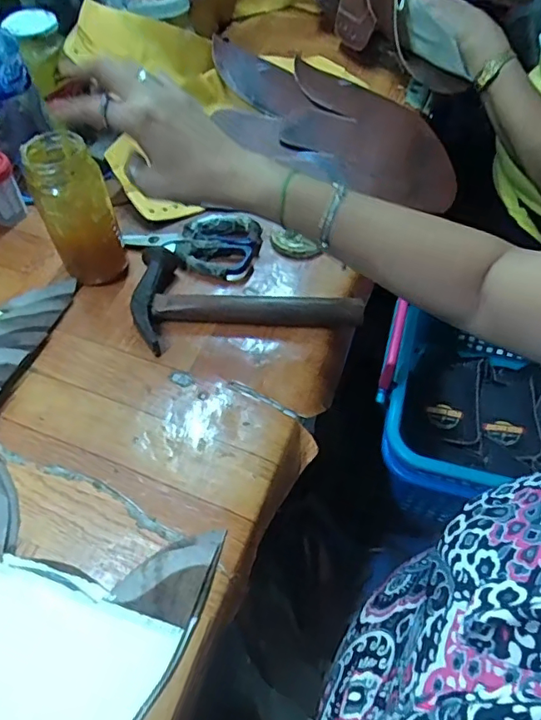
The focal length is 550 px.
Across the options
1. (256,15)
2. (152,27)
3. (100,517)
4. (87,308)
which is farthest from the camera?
(256,15)

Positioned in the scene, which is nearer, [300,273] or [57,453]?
[57,453]

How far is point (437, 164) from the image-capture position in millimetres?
672

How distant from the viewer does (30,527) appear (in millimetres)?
407

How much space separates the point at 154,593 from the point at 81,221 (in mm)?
325

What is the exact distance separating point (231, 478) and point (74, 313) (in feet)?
0.788

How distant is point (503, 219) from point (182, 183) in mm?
615

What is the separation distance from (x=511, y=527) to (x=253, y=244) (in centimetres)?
38.2

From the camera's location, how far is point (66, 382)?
1.597 ft

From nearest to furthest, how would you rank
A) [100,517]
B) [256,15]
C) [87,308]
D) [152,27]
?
[100,517]
[87,308]
[152,27]
[256,15]

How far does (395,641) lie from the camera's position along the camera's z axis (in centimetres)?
34.8

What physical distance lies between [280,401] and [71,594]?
0.215m

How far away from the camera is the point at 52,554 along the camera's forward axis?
0.394 m

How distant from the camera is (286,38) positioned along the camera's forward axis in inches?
37.39

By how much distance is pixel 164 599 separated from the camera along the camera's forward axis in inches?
14.59

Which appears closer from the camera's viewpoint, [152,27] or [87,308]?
[87,308]

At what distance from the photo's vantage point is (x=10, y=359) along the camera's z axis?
0.483 meters

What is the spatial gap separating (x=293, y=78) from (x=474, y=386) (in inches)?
18.82

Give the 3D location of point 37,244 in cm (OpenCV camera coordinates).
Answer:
(-25.7, -12.7, 60.1)

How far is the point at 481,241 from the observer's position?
1.408 ft

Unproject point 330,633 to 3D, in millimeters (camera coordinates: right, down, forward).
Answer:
(65, 299, 596)

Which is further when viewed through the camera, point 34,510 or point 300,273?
point 300,273

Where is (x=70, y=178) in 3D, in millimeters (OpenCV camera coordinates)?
(-171, -155, 467)
